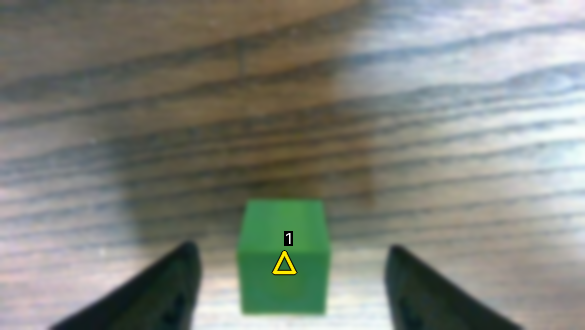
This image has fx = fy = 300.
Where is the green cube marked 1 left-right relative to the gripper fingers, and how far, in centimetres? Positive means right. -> -0.2
